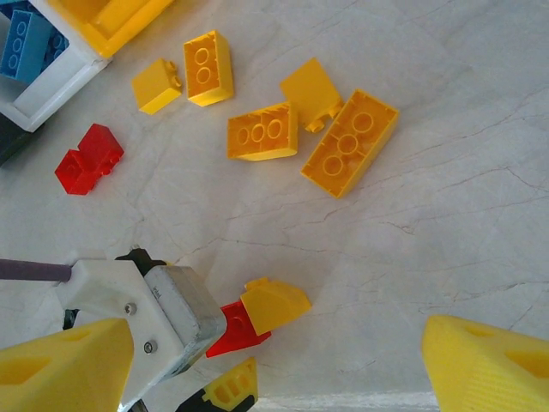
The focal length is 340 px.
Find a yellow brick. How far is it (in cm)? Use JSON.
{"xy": [208, 70], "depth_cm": 25.9}
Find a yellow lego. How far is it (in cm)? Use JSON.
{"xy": [363, 128], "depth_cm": 21.4}
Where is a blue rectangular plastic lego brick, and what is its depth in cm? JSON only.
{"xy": [27, 40], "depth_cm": 31.3}
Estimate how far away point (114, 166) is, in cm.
32.8
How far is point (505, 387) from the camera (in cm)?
6.2
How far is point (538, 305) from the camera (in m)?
0.185
